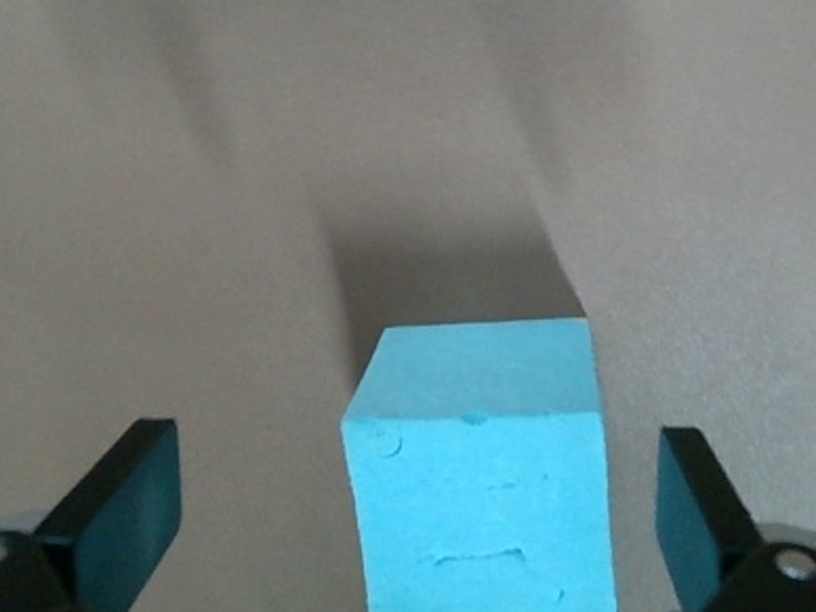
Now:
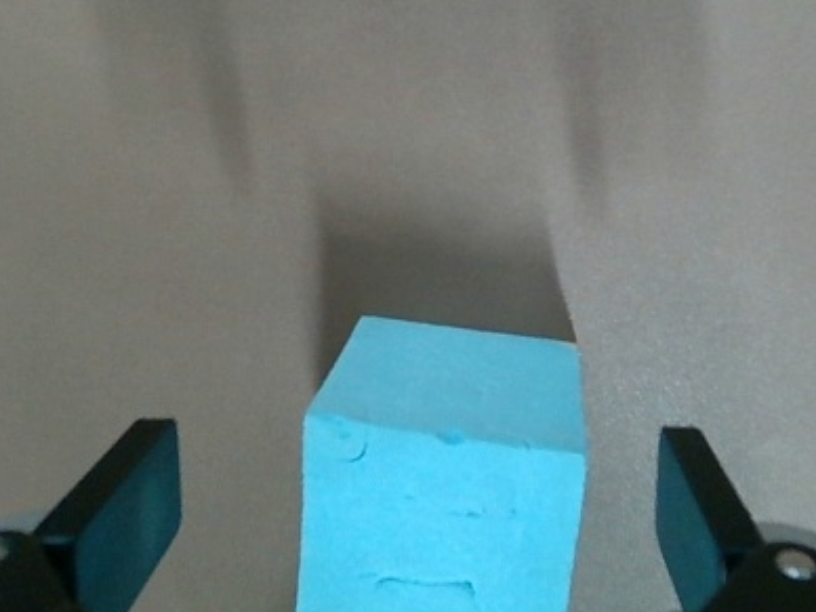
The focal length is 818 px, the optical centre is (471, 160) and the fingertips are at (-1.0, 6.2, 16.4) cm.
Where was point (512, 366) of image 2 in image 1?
[526, 348]
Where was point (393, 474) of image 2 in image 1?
[430, 462]
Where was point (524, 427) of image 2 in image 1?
[543, 398]
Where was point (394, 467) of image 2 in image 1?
[429, 455]
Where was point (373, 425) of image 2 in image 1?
[403, 420]
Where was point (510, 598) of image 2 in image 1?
[558, 557]
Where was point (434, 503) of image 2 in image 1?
[472, 482]
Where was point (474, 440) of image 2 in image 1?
[497, 417]
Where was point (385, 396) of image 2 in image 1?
[412, 393]
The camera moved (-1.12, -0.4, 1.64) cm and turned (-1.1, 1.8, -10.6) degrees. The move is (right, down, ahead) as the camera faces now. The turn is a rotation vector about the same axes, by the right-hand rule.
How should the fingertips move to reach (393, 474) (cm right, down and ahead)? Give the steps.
In image 1: (430, 462)
Lens distortion: small
With the camera's turn undone = (430, 462) rotated by (1.1, -1.8, 10.6) degrees = (351, 430)
Parallax in y = 430 - 474 = -44 px
Pixels from centre = 430 - 160 = 270 px
Depth = (focal length × move down - pixels from centre × move ahead) / parallax = (818 × (-0.4) - 270 × 1.64) / (-44) = (-327.2 - 442.8) / (-44) = -770 / (-44) = 17.5 cm
Right of the camera = (x - centre x) × depth / focal length = (393 - 471) × 17.5 / 818 = -1.7 cm
Down from the camera = (y - centre y) × depth / focal length = (474 - 160) × 17.5 / 818 = 6.7 cm
Offset = (right, down, depth) - fingertips = (-1.7, 6.7, 17.5) - (-1.0, 6.2, 16.4) = (-0.7, 0.5, 1.1) cm
Between the fingers? maybe
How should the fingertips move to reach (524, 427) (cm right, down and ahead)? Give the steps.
In image 1: (543, 398)
Lens distortion: small
With the camera's turn undone = (543, 398) rotated by (1.1, -1.8, 10.6) degrees = (474, 388)
Parallax in x = 474 - 524 = -50 px
Pixels from centre = 474 - 471 = 3 px
Depth = (focal length × move right - pixels from centre × move ahead) / parallax = (818 × (-1.12) - 3 × 1.64) / (-50) = (-916.16 - 4.92) / (-50) = -921.08 / (-50) = 18.4 cm
Right of the camera = (x - centre x) × depth / focal length = (524 - 471) × 18.4 / 818 = 1.2 cm
Down from the camera = (y - centre y) × depth / focal length = (427 - 160) × 18.4 / 818 = 6.0 cm
Offset = (right, down, depth) - fingertips = (1.2, 6.0, 18.4) - (-1.0, 6.2, 16.4) = (2.2, -0.2, 2.0) cm
Between the fingers? no
